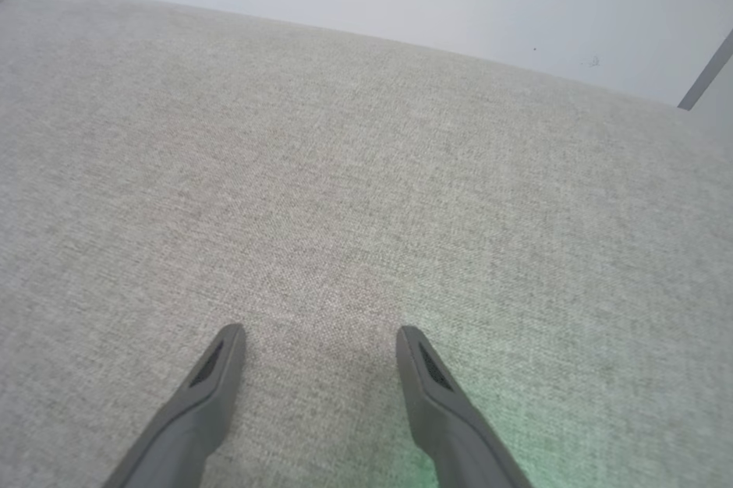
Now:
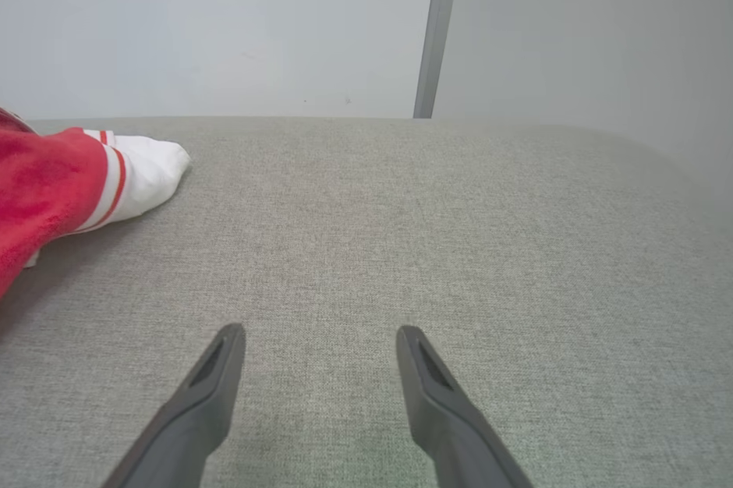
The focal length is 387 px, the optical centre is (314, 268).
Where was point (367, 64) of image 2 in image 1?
[647, 16]
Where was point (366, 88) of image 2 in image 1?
[628, 50]
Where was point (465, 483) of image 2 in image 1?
on the gripper
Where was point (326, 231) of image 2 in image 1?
[724, 362]
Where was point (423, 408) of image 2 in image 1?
on the gripper
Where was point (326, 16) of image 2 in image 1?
out of view
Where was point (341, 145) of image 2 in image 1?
[681, 157]
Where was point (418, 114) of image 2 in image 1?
[683, 102]
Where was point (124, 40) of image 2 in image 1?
out of view
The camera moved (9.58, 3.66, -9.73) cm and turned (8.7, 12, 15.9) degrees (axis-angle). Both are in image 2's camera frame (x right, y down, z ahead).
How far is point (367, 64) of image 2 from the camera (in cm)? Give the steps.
Match in image 1: (647, 16)
Lens distortion: too large to triangulate
Estimated depth ≈ 55.3 cm
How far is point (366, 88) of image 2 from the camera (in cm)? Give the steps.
Match in image 1: (628, 50)
Lens distortion: too large to triangulate
Estimated depth ≈ 57.5 cm
